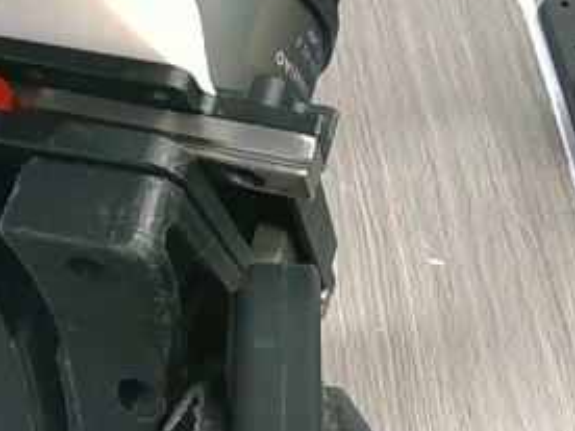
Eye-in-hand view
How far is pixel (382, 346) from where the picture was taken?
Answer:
Looks like 40.9 cm.
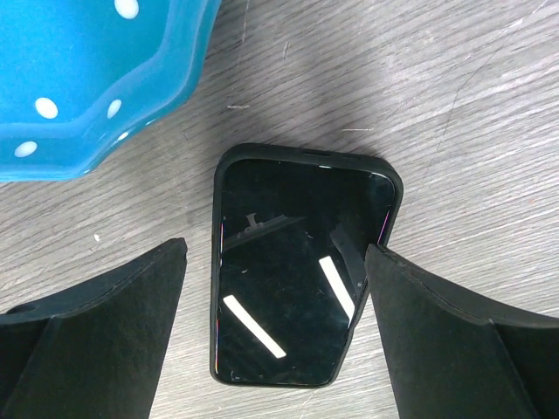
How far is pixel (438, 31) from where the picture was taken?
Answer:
Looks like 11.4 cm.
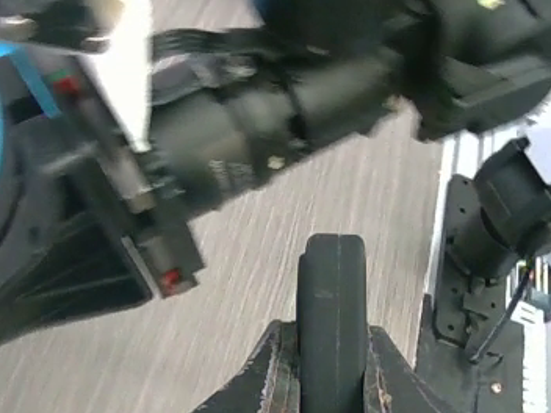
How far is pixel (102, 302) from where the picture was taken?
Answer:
Looks like 26.1 cm.
